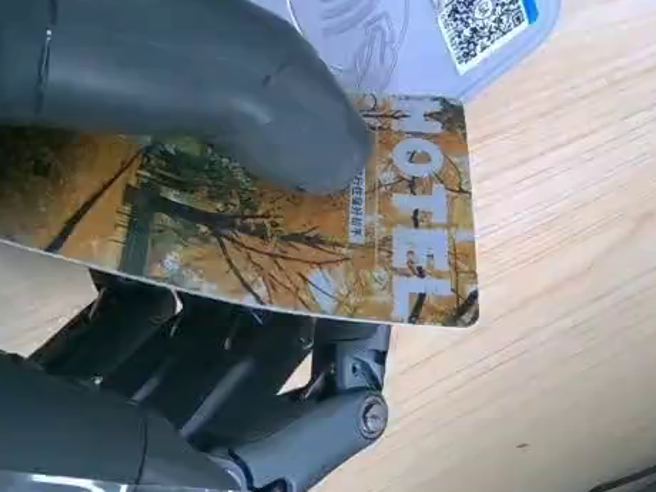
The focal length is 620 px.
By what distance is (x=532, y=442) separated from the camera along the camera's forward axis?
0.31 m

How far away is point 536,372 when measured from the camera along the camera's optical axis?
0.28 metres

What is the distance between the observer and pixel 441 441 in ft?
0.90

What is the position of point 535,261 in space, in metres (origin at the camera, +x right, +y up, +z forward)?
(0.080, -0.006, 0.235)

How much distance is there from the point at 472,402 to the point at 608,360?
78mm

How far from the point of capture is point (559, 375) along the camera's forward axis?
0.934 ft

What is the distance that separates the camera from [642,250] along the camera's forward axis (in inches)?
10.20

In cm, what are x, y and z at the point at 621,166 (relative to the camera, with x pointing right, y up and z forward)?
(10.8, 2.9, 22.6)

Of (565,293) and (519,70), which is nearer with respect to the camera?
(519,70)

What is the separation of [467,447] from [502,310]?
8.1 centimetres

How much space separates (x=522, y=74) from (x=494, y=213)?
47 mm

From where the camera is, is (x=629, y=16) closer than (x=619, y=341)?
Yes

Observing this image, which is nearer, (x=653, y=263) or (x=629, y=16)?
(x=629, y=16)

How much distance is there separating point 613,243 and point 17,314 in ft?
0.72

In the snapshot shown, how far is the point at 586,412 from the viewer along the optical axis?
312mm

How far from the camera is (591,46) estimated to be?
193 millimetres

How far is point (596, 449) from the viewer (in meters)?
0.34
